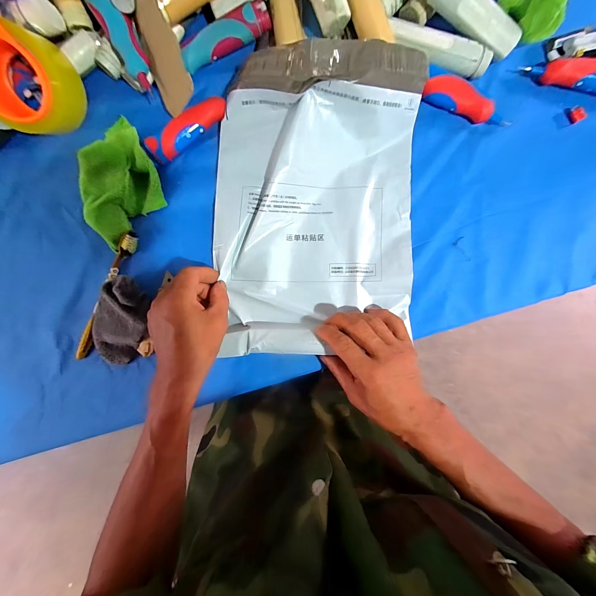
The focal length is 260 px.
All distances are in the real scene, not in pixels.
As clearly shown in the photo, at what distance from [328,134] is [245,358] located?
11.85 inches

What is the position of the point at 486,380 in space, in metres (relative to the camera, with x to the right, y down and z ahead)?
(0.690, 0.302, 0.957)

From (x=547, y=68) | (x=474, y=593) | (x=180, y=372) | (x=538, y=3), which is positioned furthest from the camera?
(x=547, y=68)

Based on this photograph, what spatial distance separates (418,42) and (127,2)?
13.18 inches

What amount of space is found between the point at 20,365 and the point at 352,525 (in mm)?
454

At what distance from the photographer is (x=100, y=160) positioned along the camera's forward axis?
31.3 cm

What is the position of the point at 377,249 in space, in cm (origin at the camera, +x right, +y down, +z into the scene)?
(10.3, -6.4, 33.9)

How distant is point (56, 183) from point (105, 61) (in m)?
0.167

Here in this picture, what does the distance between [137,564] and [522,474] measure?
117.2cm

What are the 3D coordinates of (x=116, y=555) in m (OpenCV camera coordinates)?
(-0.164, 0.234, 0.236)

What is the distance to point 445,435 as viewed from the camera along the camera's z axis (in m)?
0.270

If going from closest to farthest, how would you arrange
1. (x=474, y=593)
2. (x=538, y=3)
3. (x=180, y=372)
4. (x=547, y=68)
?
(x=474, y=593)
(x=180, y=372)
(x=538, y=3)
(x=547, y=68)

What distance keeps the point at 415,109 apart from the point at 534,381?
1.069 metres

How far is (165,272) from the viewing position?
0.343 metres

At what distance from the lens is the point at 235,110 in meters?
0.323

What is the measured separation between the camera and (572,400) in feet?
2.976

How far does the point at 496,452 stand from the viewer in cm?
90.7

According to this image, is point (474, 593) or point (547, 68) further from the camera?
point (547, 68)

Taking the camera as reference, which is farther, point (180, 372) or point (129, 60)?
point (129, 60)

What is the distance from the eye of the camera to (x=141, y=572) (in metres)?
0.235

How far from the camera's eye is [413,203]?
13.43 inches

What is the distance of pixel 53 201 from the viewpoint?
350 millimetres

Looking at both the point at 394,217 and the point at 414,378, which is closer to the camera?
the point at 414,378
